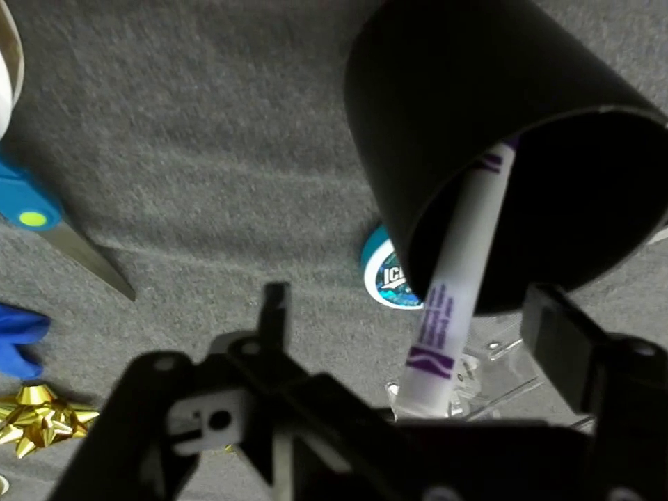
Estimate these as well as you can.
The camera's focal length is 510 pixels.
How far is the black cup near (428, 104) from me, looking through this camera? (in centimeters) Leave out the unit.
16
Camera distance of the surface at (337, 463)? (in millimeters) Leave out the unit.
80
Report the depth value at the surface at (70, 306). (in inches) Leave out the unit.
11
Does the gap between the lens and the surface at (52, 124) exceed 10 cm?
yes
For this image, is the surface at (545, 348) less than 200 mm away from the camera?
yes
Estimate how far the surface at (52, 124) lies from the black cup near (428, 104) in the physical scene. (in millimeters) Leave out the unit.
155
